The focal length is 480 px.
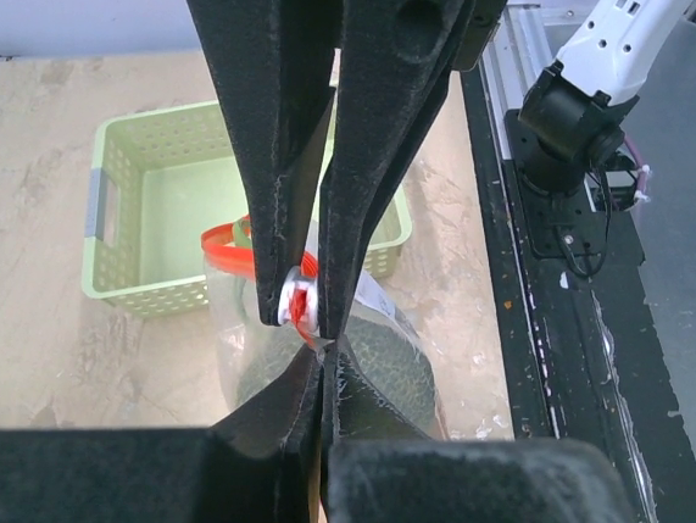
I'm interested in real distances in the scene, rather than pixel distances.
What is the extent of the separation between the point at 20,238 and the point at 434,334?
0.47m

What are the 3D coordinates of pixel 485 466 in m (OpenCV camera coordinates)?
(0.009, 0.014, 0.031)

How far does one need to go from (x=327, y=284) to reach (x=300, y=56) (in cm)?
4.9

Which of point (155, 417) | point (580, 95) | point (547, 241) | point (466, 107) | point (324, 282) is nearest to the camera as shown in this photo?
point (324, 282)

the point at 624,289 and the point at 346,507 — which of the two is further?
the point at 624,289

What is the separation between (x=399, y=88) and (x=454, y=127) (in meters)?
0.53

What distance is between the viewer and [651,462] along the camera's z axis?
39.3 cm

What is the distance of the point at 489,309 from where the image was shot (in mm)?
473

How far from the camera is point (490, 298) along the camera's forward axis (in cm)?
47.8

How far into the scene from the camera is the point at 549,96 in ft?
1.35

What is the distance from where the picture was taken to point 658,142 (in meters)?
0.54

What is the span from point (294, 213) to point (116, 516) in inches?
3.11

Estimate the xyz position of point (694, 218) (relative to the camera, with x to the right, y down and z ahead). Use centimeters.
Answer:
(36.9, -4.5, 49.5)

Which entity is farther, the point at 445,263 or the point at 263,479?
the point at 445,263

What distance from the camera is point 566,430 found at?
0.41m

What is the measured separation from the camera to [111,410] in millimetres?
446

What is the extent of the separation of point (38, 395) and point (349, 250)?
481mm

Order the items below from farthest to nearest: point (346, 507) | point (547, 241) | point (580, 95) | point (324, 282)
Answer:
point (547, 241) → point (580, 95) → point (324, 282) → point (346, 507)

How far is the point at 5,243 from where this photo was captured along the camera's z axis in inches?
21.17

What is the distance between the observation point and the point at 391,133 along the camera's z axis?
0.277 ft

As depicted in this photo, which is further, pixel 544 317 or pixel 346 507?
pixel 544 317

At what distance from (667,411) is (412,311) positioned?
0.793ft

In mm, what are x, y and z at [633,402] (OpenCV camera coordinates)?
(255, 126, 415)
